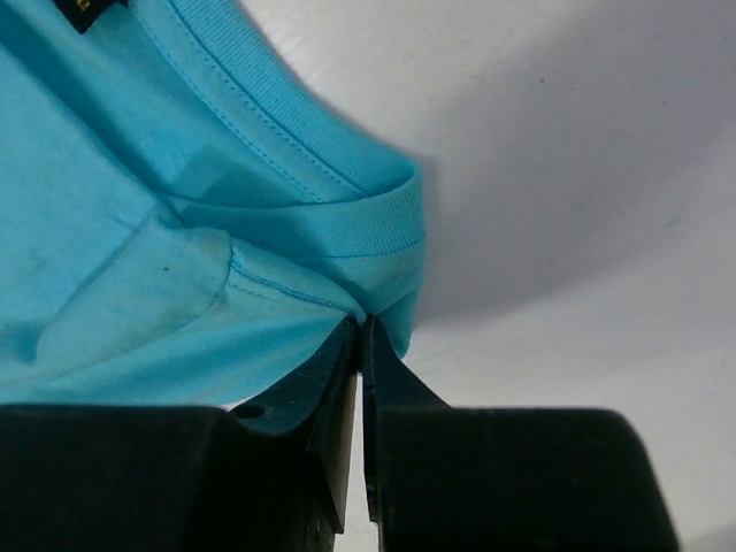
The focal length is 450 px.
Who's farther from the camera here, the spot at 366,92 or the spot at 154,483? The spot at 366,92
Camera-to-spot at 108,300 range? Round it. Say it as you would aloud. Six inches
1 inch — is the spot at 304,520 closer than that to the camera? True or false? False
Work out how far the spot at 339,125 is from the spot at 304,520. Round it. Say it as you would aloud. Four inches
